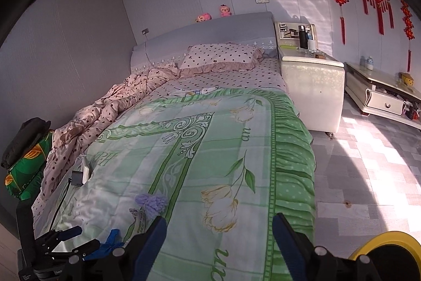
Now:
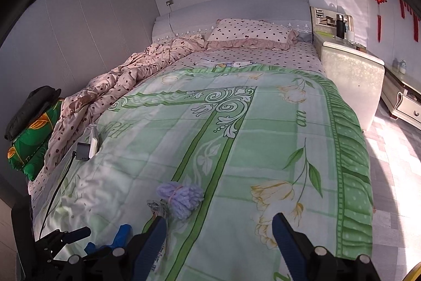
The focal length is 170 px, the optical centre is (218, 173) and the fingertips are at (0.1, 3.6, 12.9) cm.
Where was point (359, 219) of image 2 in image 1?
[293, 207]
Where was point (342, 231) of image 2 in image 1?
[274, 216]
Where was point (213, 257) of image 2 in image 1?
[174, 242]
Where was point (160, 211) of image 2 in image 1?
[138, 215]
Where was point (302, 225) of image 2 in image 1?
[238, 215]
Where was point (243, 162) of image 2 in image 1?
[197, 175]
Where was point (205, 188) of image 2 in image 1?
[170, 196]
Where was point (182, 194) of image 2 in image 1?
[152, 200]
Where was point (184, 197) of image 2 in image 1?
[153, 202]
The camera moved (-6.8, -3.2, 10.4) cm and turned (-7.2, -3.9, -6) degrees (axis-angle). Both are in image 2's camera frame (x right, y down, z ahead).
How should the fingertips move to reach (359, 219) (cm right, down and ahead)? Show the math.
In image 1: (293, 207)
Lens distortion: too large to triangulate
Depth by eye ≈ 19.6 cm
Right of the camera ≈ 22.8 cm
Down from the camera ≈ 7.4 cm
Offset = (right, down, depth) − fingertips = (22.8, 7.4, 19.6) − (0.1, 3.6, 12.9) = (22.7, 3.8, 6.7) cm
Is that point where the fingertips would close? no
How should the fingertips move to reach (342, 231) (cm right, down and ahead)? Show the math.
In image 1: (274, 216)
Lens distortion: too large to triangulate
Depth by eye ≈ 19.1 cm
Right of the camera ≈ 18.3 cm
Down from the camera ≈ 8.5 cm
Offset = (right, down, depth) − fingertips = (18.3, 8.5, 19.1) − (0.1, 3.6, 12.9) = (18.2, 4.9, 6.2) cm
Is that point where the fingertips would close? no
